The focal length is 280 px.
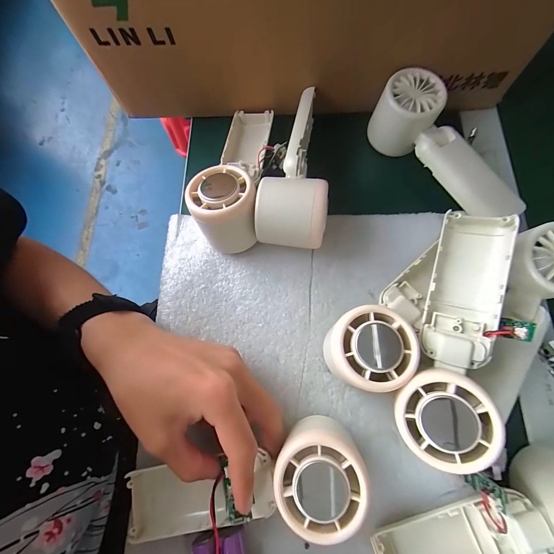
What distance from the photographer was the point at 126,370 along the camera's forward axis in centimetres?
17.9

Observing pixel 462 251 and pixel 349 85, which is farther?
pixel 349 85

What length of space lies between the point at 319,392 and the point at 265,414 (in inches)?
2.16

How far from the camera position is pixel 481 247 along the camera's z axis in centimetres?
19.9

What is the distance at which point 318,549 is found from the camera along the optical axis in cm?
19.8

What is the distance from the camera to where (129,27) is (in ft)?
0.727

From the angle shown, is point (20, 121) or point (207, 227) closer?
point (207, 227)

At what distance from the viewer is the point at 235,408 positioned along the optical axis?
0.164 meters

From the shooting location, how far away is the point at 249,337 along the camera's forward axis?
0.239 m

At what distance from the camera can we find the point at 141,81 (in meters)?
0.268

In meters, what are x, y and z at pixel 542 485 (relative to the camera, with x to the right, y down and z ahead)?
(0.176, 0.138, 0.184)

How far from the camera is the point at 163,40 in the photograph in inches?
9.09

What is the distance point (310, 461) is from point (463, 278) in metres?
0.162

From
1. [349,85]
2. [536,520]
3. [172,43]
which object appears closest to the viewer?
[536,520]

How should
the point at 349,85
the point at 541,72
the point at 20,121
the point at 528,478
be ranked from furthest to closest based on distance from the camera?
1. the point at 20,121
2. the point at 541,72
3. the point at 349,85
4. the point at 528,478

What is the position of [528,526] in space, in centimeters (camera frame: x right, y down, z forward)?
(15.8, 15.6, 17.4)

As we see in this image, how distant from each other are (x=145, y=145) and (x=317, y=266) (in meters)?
1.223

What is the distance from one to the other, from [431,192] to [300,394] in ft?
0.777

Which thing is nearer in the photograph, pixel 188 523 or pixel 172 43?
pixel 188 523

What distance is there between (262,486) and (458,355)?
155 mm

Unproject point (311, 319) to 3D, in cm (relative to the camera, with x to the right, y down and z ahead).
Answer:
(3.0, 3.7, 23.9)

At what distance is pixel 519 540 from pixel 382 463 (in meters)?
0.085

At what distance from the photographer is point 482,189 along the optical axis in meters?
0.265
